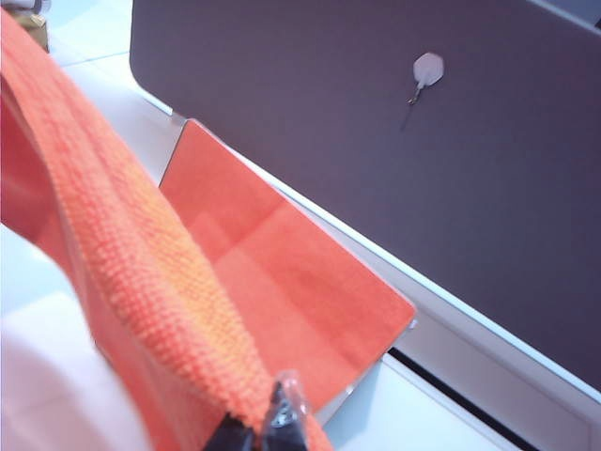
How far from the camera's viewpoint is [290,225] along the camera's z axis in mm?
262

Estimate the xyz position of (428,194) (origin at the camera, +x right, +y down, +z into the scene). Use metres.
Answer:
(0.146, -0.036, 0.510)

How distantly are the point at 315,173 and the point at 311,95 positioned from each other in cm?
10.4

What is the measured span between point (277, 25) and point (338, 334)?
0.40 meters

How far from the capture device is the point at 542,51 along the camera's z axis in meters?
0.39

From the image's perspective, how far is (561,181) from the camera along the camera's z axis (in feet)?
1.41

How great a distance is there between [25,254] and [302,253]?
1.085 feet

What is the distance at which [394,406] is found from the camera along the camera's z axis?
448mm

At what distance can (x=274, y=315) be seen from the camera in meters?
0.27

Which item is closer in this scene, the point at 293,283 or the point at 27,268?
the point at 293,283

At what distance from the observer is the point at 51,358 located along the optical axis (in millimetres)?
371

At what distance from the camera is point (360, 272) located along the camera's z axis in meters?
0.24

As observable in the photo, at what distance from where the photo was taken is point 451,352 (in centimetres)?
52.3

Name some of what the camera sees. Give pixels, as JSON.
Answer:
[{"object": "mirror", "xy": [283, 272]}]

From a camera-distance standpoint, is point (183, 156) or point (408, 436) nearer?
point (183, 156)

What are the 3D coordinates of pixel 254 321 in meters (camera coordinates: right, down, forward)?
(-0.034, 0.063, 0.277)

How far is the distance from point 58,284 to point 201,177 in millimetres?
236

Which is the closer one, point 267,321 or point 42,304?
point 267,321
